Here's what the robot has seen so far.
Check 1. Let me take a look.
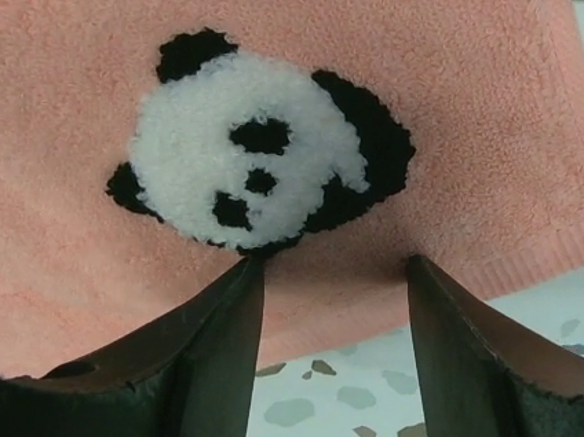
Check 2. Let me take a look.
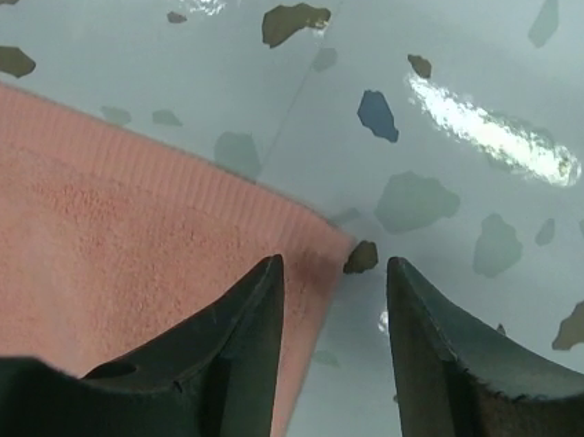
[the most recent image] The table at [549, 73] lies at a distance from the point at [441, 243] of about 5.7 centimeters.
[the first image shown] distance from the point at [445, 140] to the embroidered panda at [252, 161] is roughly 4.5 centimeters
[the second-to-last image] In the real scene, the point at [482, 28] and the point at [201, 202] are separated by 7.7 centimeters, point to point.
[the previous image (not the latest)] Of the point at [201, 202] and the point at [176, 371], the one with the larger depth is the point at [201, 202].
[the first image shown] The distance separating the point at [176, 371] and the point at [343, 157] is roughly 6.7 centimeters.
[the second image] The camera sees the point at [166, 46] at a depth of 15.2 centimeters.
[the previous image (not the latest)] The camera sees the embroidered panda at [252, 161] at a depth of 12.9 centimeters.
